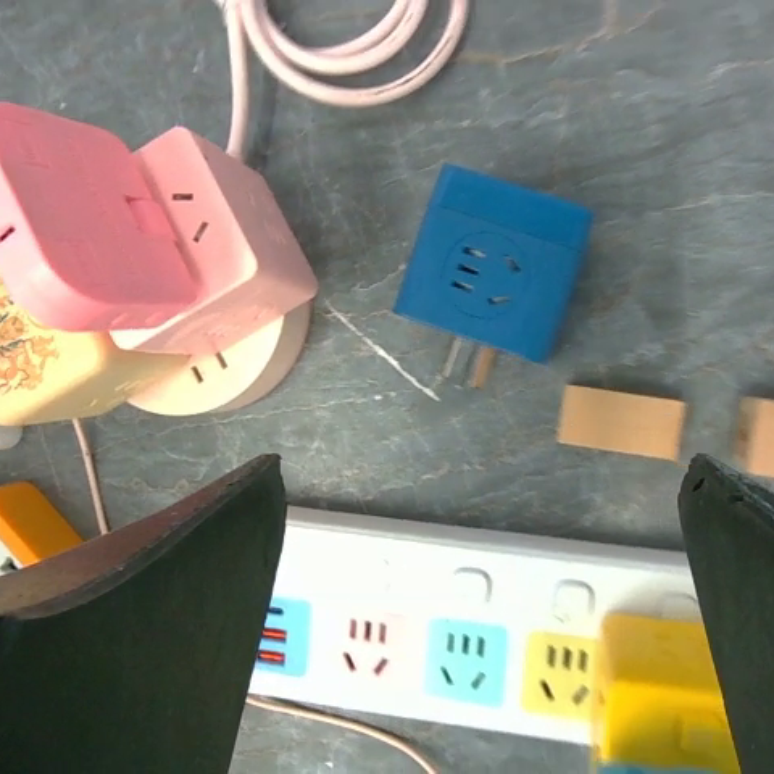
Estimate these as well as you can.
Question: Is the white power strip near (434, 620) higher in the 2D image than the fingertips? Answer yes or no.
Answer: No.

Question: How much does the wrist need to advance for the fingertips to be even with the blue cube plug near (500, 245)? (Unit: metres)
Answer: The blue cube plug near (500, 245): 0.12 metres.

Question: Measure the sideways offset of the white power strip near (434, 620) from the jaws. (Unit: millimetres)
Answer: 21 millimetres left to line up with the white power strip near (434, 620).

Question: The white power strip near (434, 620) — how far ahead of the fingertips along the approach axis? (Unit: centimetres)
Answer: 3 centimetres.

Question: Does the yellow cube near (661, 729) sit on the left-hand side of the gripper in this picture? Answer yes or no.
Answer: no

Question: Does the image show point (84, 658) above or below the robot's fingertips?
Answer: In the image, point (84, 658) is below the robot's fingertips.

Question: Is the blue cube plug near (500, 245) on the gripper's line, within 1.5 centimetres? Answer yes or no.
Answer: no

